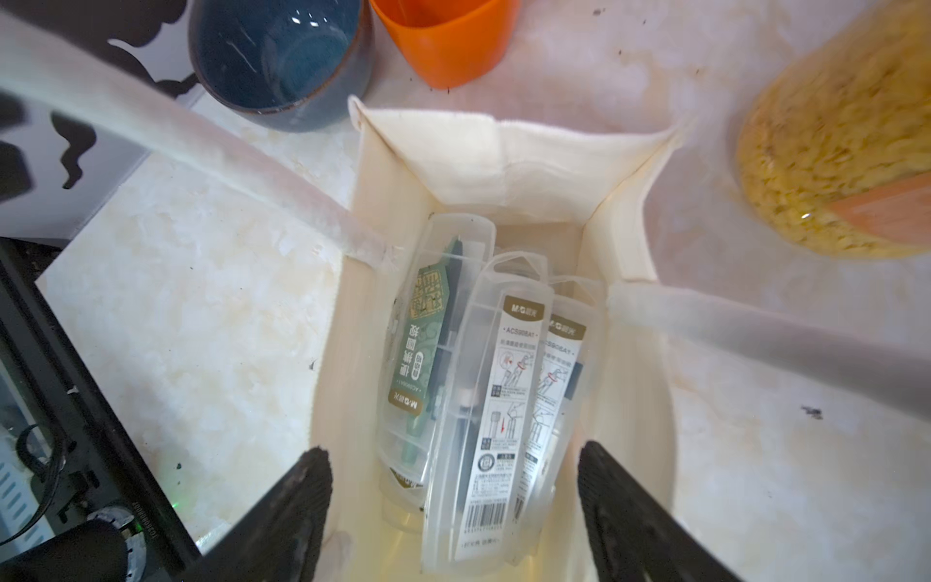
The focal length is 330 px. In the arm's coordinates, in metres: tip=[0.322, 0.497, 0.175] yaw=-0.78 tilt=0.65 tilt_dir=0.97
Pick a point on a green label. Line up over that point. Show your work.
Green label: at (422, 328)
Where the gripper would land: (474, 421)
Gap right in the picture ≈ -0.027 m
Gap up in the picture ≈ 0.041 m
Picture right, in the arm's axes = (cos(yaw), sin(yaw)) = (cos(-0.78), sin(-0.78)) = (0.711, -0.703)
Picture up, in the arm's axes = (-sin(yaw), cos(yaw)) = (0.703, 0.711)
Move = gap right · picture right + gap up · picture up = -0.027 · (0.711, -0.703) + 0.041 · (0.703, 0.711) = (0.010, 0.048) m
New position = tip + move = (0.322, 0.497) + (0.010, 0.048) = (0.332, 0.545) m
Length of the move = √(0.010² + 0.048²) = 0.049 m
Lined up before the move (within 0.02 m)? 0.049 ≥ 0.02, so no
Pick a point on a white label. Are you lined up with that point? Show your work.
White label: at (519, 332)
Where the gripper would land: (474, 421)
Gap right in the picture ≈ 0.022 m
Gap up in the picture ≈ 0.039 m
Picture right, in the arm's axes = (cos(yaw), sin(yaw)) = (cos(-0.78), sin(-0.78)) = (0.711, -0.703)
Picture up, in the arm's axes = (-sin(yaw), cos(yaw)) = (0.703, 0.711)
Move = gap right · picture right + gap up · picture up = 0.022 · (0.711, -0.703) + 0.039 · (0.703, 0.711) = (0.043, 0.012) m
New position = tip + move = (0.322, 0.497) + (0.043, 0.012) = (0.365, 0.509) m
Length of the move = √(0.043² + 0.012²) = 0.045 m
Lined up (within 0.02 m)? 0.045 ≥ 0.02, so no
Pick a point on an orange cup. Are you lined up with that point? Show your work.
Orange cup: at (451, 37)
Where the gripper would land: (474, 421)
Gap right in the picture ≈ -0.016 m
Gap up in the picture ≈ 0.226 m
Picture right, in the arm's axes = (cos(yaw), sin(yaw)) = (cos(-0.78), sin(-0.78)) = (0.711, -0.703)
Picture up, in the arm's axes = (-sin(yaw), cos(yaw)) = (0.703, 0.711)
Move = gap right · picture right + gap up · picture up = -0.016 · (0.711, -0.703) + 0.226 · (0.703, 0.711) = (0.148, 0.172) m
New position = tip + move = (0.322, 0.497) + (0.148, 0.172) = (0.470, 0.669) m
Length of the move = √(0.148² + 0.172²) = 0.227 m
Lined up (within 0.02 m)? 0.227 ≥ 0.02, so no
